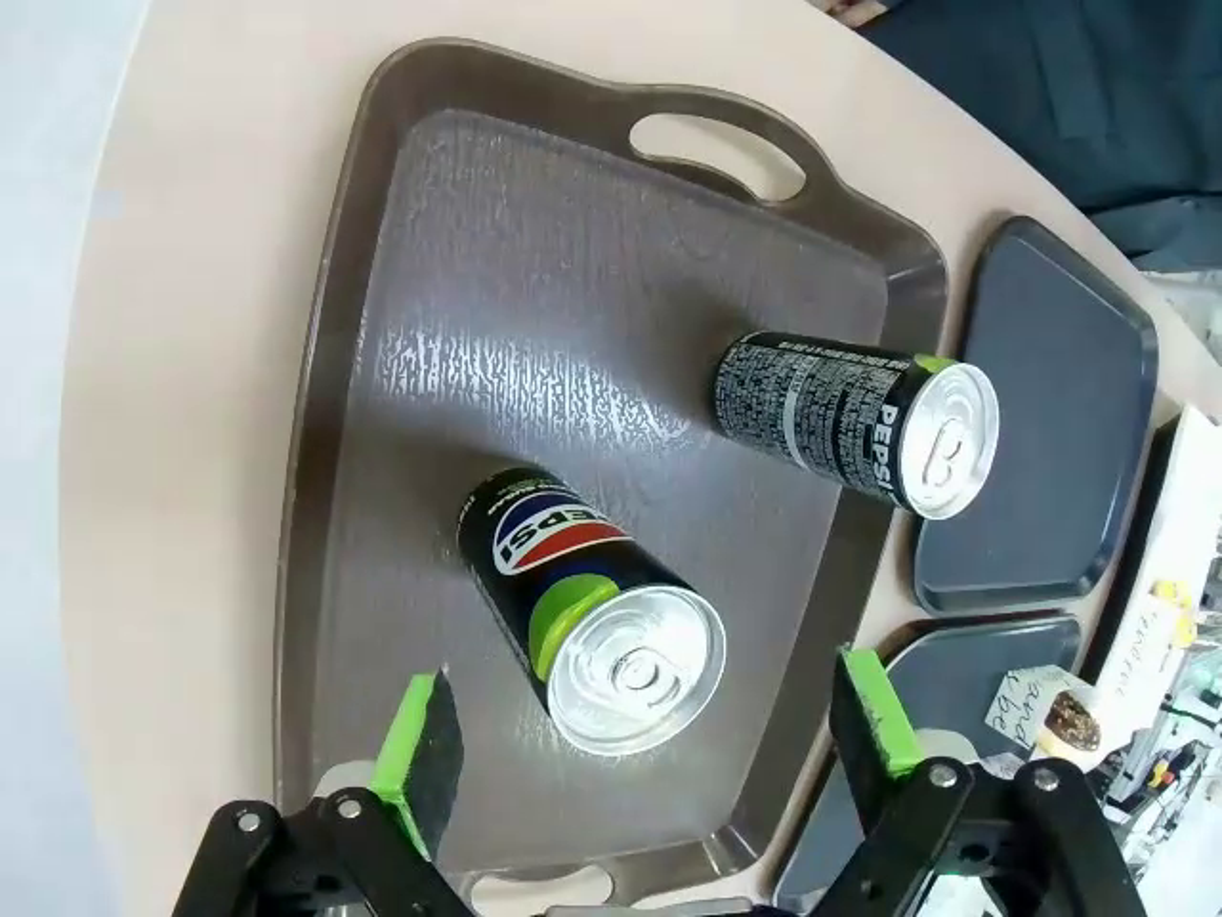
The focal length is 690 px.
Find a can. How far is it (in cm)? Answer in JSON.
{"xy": [892, 425], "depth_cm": 19.8}
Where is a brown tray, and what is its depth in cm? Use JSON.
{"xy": [531, 297], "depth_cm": 25.1}
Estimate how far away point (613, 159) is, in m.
0.248
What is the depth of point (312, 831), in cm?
8.8
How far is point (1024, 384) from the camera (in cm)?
40.9
